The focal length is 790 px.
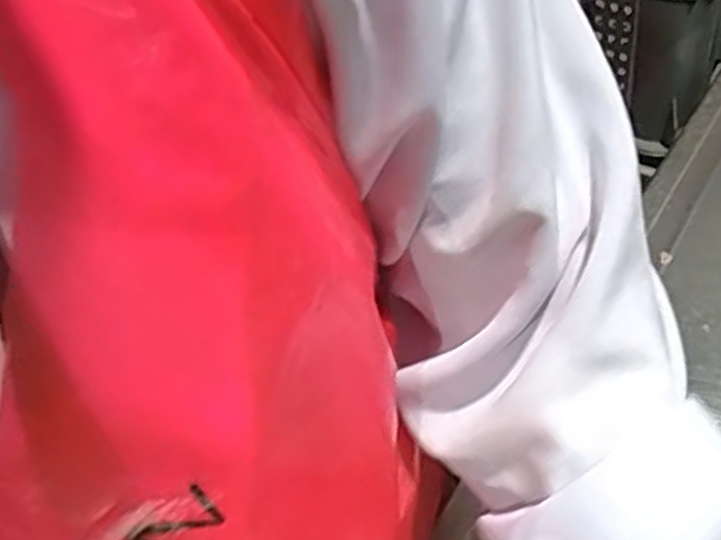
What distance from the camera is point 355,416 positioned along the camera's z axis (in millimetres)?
291

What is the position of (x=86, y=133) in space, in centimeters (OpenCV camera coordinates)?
(-6.2, -3.2, 20.4)

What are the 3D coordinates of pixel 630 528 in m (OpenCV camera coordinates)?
(0.111, 0.107, 0.306)

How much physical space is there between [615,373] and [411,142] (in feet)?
0.43

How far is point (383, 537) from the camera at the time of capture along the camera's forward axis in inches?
13.90

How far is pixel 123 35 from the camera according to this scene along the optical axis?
0.20 metres

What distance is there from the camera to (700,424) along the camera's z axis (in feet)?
1.08

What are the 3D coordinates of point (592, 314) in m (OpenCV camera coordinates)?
(0.099, 0.019, 0.321)

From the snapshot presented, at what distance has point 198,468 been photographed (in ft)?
0.80

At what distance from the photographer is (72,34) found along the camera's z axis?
196 millimetres

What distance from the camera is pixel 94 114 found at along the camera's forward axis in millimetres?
204

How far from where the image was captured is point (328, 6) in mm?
238

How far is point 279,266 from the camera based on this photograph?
0.25 meters

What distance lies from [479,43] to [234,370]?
14.4 cm

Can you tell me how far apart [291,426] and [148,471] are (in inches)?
1.84

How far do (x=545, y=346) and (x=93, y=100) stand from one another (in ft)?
0.64
